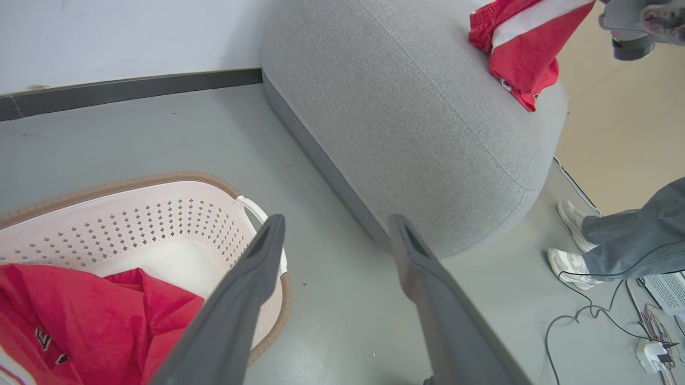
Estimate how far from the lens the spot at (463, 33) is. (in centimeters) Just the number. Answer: 43.6
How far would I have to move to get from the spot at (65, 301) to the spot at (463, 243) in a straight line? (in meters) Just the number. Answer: 0.500
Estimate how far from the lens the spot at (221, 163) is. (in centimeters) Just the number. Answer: 50.3
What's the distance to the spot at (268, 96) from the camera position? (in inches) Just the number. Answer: 23.2
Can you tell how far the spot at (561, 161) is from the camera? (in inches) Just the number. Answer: 57.8
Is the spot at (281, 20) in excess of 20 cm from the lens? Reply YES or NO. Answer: YES.
